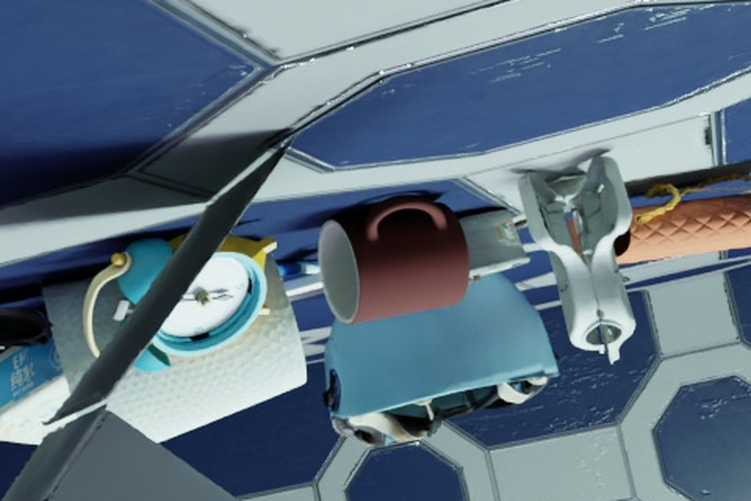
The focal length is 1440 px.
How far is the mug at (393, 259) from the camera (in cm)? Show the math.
Opposite edges: (319, 259), (470, 259)
Physical size ≈ 10.3 cm
Size in pixels = 470 - 319 = 151 px
Depth = focal length · physical size / size in pixels = 1440 · 10.3 / 151 = 98.2 cm
